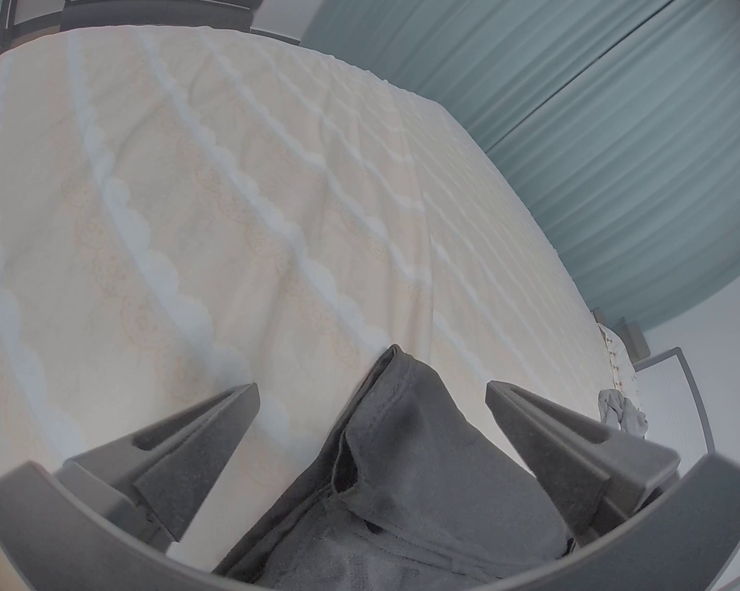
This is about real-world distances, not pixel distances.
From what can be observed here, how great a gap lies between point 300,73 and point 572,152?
1444 mm

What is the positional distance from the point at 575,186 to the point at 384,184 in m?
1.453

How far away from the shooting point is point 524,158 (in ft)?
3.604

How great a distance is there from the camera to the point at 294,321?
0.423 feet

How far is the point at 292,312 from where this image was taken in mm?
130

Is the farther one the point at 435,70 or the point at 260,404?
the point at 435,70

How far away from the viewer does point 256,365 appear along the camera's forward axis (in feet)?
0.355

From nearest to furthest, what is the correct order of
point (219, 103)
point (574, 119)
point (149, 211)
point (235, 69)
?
point (149, 211) → point (219, 103) → point (235, 69) → point (574, 119)

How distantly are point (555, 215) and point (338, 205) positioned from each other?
5.014 feet

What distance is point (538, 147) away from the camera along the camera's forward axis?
1.024 meters

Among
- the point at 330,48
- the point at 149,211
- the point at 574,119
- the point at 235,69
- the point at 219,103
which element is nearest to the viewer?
the point at 149,211

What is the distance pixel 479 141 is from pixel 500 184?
2.018 ft

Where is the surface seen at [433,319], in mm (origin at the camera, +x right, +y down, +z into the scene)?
(54, 21, 207)

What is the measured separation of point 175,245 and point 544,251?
0.967 metres

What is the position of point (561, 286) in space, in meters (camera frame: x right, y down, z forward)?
(0.648, -0.018, 0.703)

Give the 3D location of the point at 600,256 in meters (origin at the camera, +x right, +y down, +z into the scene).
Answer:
(1.404, -0.199, 1.137)

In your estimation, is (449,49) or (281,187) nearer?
(281,187)

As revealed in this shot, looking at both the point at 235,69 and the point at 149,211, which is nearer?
the point at 149,211

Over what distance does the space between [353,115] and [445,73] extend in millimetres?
1332

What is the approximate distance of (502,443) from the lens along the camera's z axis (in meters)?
0.194

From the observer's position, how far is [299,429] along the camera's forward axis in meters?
0.109

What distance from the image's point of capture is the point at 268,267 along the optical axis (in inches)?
5.16

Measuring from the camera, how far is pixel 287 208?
0.155 m
